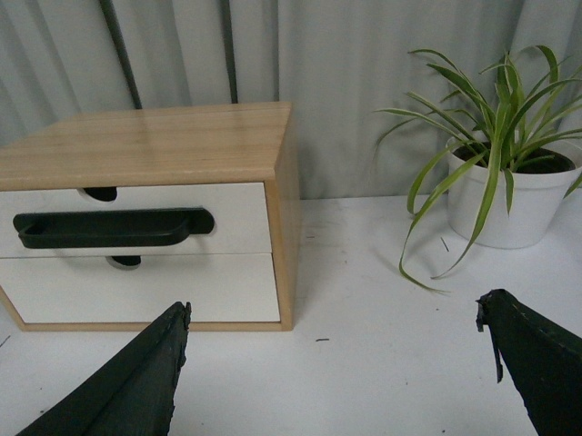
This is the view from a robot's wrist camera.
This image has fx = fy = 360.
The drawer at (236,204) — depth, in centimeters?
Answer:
33.3 centimeters from the camera.
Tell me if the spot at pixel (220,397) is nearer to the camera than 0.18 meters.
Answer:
Nope.
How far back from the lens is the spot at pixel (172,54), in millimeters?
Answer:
It's 553 millimeters away.
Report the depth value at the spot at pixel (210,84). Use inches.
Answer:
22.1 inches, roughly.
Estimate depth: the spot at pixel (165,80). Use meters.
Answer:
Looks like 0.572 meters.
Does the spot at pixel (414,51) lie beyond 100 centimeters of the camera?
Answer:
Nope.
